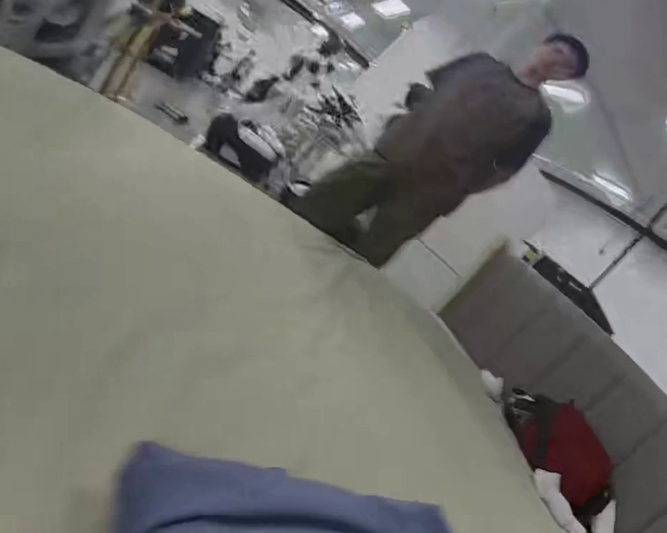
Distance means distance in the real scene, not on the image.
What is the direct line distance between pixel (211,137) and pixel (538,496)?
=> Roughly 3.702m in a straight line.
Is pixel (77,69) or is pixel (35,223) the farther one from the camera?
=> I'd go with pixel (77,69).
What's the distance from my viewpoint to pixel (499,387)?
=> About 0.984m from the camera.
